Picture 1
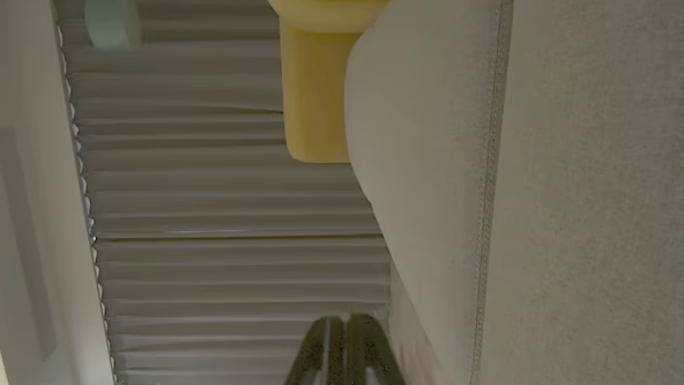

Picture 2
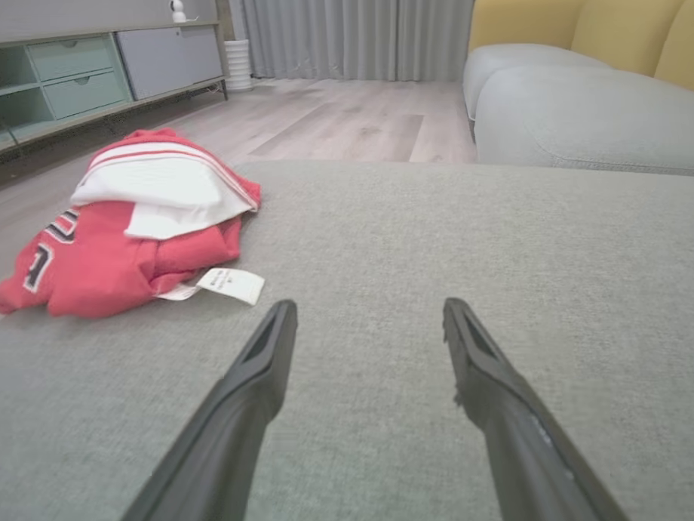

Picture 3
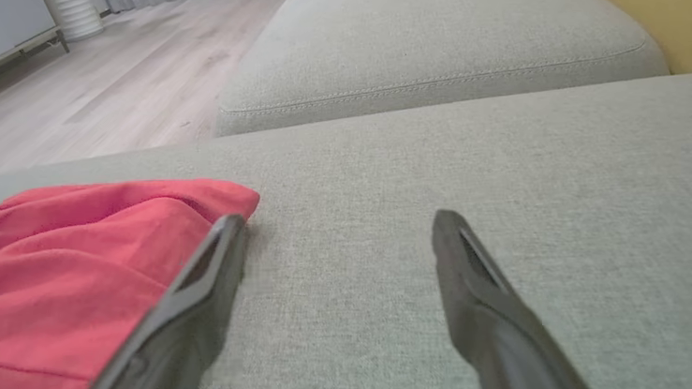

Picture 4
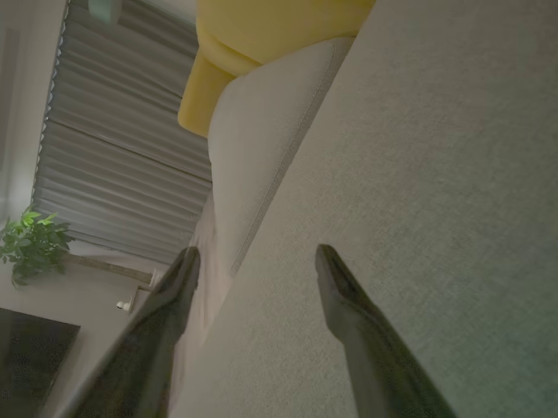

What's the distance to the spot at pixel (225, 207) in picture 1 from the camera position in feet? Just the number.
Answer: 12.6
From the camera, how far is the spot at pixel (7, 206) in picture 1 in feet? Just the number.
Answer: 11.2
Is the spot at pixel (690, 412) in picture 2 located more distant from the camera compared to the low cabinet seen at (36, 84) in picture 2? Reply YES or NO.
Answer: NO
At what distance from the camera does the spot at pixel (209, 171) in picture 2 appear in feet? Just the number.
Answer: 1.0
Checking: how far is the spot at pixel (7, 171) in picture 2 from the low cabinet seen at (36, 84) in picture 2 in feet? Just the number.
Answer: 1.3
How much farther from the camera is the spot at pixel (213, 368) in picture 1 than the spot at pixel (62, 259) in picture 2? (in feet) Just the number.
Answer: 12.6
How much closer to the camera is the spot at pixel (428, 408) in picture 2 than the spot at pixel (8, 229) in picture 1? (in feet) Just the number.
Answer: 10.7
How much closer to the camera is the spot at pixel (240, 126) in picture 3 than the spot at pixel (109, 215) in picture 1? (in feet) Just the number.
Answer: 10.8
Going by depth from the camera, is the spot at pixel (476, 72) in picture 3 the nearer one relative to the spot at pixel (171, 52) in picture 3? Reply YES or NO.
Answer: YES
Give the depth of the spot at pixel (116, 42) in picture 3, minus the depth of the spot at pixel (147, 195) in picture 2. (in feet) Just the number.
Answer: 8.0
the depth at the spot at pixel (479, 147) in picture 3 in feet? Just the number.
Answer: 1.0
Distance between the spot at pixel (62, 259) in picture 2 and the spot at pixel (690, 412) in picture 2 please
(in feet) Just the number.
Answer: 1.2
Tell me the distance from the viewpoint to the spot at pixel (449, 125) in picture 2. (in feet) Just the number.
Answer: 6.7
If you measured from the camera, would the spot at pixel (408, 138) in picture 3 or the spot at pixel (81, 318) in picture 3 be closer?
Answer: spot at pixel (81, 318) in picture 3
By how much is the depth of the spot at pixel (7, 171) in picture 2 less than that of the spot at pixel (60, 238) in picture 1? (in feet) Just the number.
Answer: 7.2
